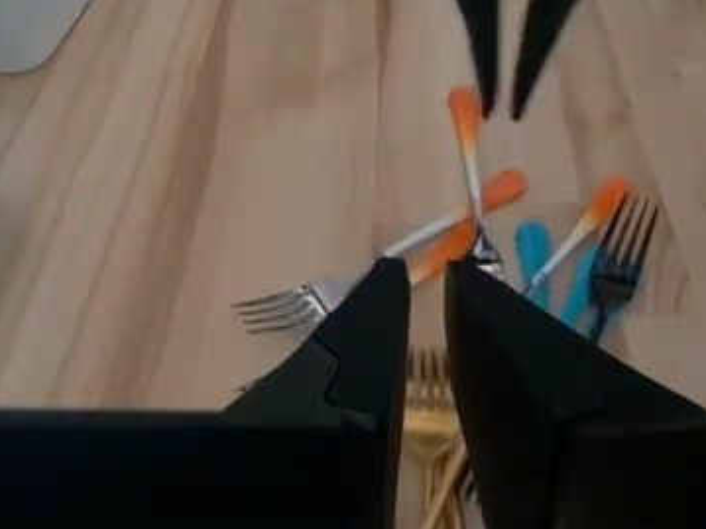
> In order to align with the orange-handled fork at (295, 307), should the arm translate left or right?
Left.
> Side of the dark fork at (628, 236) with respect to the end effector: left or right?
Right.
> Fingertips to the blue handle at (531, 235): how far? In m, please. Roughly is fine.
0.29 metres.
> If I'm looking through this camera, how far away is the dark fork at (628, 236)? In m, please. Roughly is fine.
0.39 metres.
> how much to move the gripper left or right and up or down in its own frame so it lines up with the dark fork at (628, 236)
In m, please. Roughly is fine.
Right: 0.14 metres, down: 0.11 metres.
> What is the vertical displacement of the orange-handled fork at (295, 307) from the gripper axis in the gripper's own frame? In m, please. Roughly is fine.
Down: 0.13 metres.
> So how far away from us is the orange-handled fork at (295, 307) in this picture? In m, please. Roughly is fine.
0.36 metres.
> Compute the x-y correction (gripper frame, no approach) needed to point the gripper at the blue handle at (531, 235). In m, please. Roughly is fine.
Right: 0.08 metres, down: 0.11 metres.
